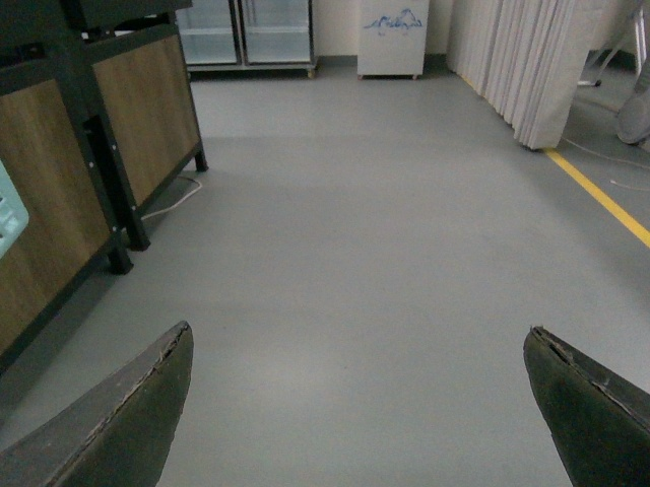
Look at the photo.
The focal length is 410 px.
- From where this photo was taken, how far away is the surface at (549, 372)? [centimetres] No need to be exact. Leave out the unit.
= 9
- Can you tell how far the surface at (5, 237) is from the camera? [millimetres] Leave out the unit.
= 674
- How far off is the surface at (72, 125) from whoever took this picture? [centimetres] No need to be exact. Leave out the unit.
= 100
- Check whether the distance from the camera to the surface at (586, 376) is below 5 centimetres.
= no
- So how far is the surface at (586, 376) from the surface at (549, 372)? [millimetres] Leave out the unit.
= 10
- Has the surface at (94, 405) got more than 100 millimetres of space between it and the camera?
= no
